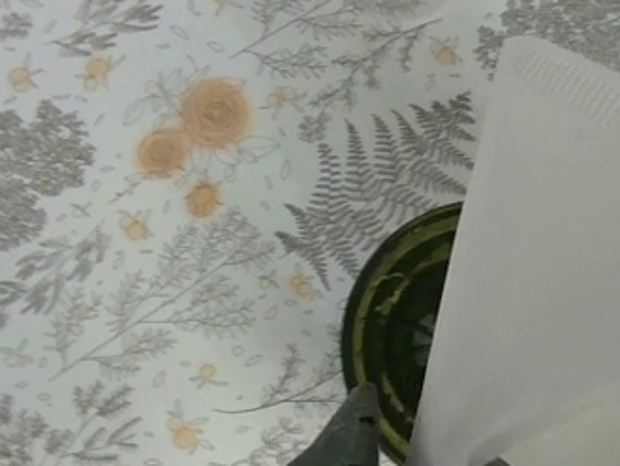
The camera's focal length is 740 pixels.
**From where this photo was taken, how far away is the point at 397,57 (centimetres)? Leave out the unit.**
49.1

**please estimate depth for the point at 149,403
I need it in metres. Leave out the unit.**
0.459

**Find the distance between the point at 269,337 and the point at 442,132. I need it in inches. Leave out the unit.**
6.8

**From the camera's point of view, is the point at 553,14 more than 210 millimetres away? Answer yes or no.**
Yes.

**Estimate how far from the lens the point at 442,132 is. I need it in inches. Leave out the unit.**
19.0

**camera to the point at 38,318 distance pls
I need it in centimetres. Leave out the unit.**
46.9

